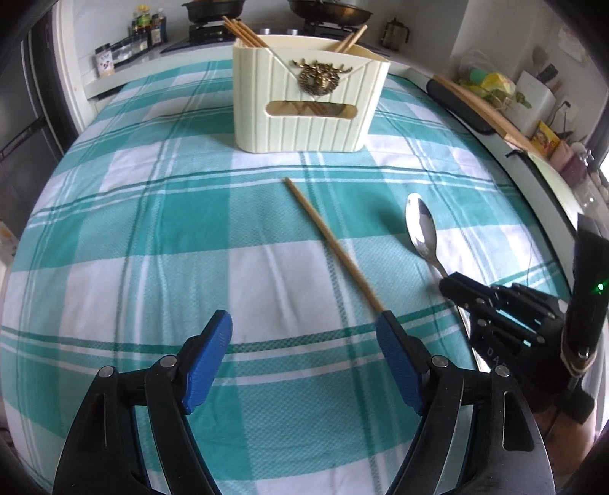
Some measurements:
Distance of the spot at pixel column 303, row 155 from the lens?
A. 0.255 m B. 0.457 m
A
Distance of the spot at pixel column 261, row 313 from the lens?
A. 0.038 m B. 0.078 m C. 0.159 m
C
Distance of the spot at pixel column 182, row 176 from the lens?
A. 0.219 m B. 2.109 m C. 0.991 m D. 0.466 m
A
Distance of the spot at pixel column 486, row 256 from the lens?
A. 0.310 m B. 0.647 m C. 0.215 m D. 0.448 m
C
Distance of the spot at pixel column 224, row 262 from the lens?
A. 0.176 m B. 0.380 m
A
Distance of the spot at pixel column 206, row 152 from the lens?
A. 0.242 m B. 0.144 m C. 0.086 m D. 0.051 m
A
